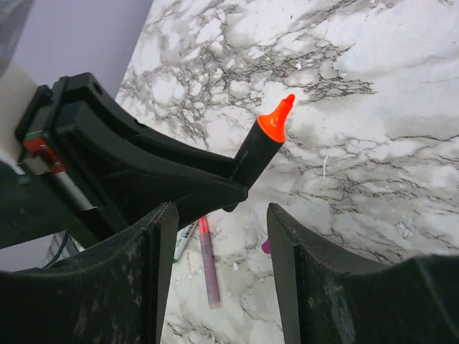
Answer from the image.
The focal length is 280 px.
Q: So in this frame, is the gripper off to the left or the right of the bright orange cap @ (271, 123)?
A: left
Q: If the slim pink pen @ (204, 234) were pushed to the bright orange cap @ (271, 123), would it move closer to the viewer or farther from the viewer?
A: closer
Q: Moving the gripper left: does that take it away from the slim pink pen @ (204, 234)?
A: no
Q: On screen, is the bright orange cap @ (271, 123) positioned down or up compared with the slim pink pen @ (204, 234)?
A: up
